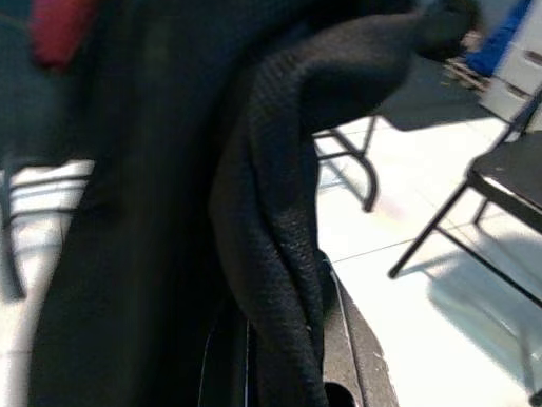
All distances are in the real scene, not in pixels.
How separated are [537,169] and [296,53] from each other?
3.493ft

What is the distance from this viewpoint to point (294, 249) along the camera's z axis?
0.063 meters

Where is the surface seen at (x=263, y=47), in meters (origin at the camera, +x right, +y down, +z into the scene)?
(-0.001, -0.024, 0.066)

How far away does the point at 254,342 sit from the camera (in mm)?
68

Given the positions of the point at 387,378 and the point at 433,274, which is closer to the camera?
the point at 387,378

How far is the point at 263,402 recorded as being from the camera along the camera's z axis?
0.064m

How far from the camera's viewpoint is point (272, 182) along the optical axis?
0.061m

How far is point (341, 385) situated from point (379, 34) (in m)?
0.054

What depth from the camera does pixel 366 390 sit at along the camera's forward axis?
0.064 m

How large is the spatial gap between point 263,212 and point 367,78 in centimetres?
2.7

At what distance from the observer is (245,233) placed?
61 mm

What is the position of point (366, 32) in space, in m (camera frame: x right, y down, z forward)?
(0.015, -0.027, 0.068)

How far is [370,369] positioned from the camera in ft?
0.221

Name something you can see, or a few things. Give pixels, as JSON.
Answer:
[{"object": "cloth", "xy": [227, 191]}]

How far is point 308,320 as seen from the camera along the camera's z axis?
0.065 meters

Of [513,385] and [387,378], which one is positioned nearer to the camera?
[387,378]
